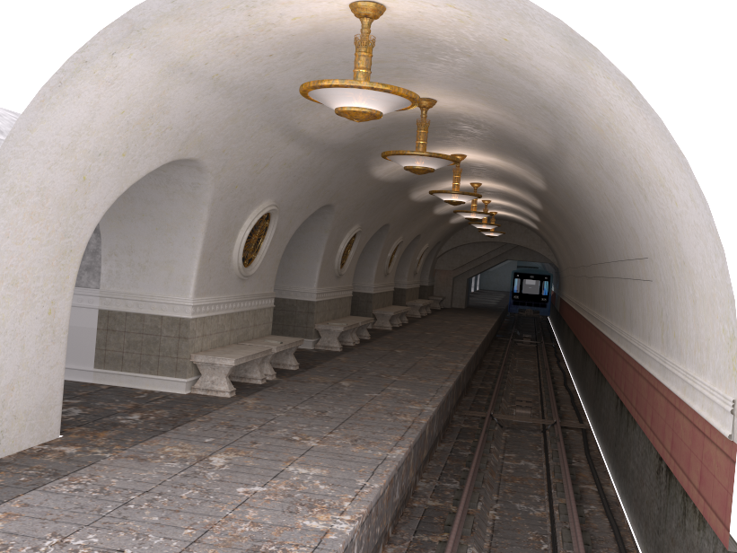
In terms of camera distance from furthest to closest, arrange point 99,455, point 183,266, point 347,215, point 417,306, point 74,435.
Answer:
point 417,306 > point 347,215 > point 183,266 > point 74,435 > point 99,455

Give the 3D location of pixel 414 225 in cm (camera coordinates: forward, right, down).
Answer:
(2402, 139, -153)

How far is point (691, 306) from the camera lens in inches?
248

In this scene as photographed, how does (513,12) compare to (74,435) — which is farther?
(74,435)

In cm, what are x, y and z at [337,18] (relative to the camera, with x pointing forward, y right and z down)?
(690, -26, -224)

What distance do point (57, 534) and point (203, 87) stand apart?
4190 millimetres

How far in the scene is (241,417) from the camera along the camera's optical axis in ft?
29.9

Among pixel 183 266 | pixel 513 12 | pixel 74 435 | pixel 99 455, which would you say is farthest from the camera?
pixel 183 266

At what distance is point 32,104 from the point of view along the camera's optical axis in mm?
5919

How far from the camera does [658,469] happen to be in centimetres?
810

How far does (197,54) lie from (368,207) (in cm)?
1050

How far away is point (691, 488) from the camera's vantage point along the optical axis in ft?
19.9

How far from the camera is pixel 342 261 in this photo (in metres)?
17.8

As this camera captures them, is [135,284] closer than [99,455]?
No

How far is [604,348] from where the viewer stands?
13556 millimetres

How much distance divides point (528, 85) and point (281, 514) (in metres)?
4.51

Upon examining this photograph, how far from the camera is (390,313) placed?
22.0 meters

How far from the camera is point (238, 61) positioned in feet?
24.2

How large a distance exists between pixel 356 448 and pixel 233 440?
124 centimetres

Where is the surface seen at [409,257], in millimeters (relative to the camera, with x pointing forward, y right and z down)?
(27751, 1444, -674)

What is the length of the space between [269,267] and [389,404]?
3552mm

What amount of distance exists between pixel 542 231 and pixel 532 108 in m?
20.0

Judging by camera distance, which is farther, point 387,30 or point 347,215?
point 347,215
